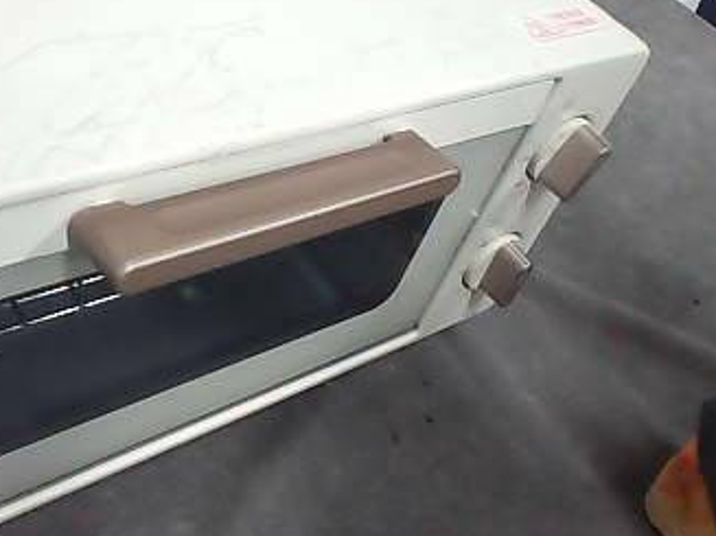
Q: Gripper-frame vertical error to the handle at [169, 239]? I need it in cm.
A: down 3.7 cm
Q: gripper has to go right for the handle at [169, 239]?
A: no
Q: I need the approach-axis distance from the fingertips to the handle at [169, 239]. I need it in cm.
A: 14.8 cm
